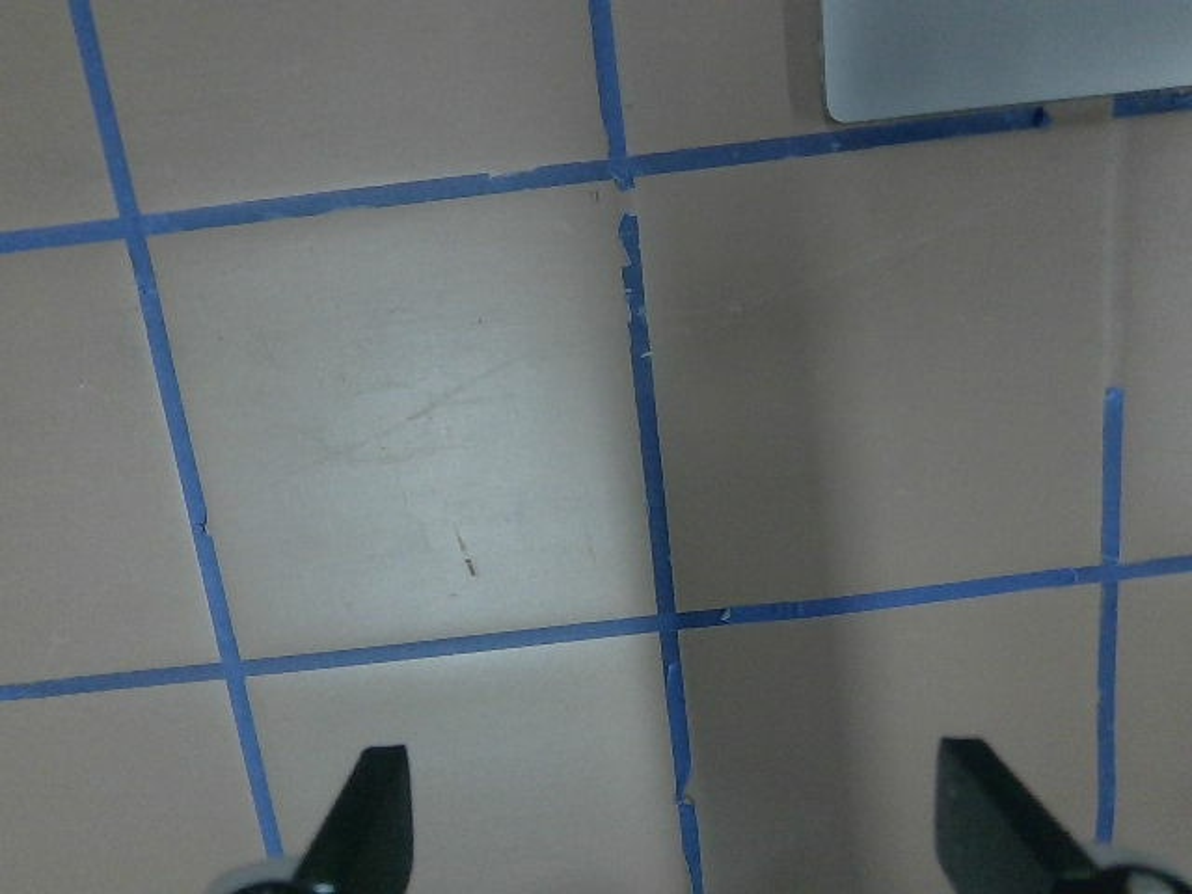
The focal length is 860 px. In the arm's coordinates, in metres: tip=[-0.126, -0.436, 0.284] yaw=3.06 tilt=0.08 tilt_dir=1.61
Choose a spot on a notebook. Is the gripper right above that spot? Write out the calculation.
Notebook: at (1006, 58)
Going straight down, the gripper lands at: (622, 449)
Error right in the image: about 0.181 m
Error up in the image: about 0.184 m
Image right, in the arm's axes = (cos(yaw), sin(yaw)) = (cos(3.06), sin(3.06)) = (-0.997, 0.082)
Image up, in the arm's axes = (-sin(yaw), cos(yaw)) = (-0.082, -0.997)
Move = error right * image right + error up * image up = 0.181 * (-0.997, 0.082) + 0.184 * (-0.082, -0.997) = (-0.196, -0.169) m
Goal = tip + move = (-0.126, -0.436) + (-0.196, -0.169) = (-0.322, -0.605) m
Distance to move = sqrt((-0.196)^2 + (-0.169)^2) = 0.259 m
Lined up (within 0.02 m)? 0.259 >= 0.02, so no
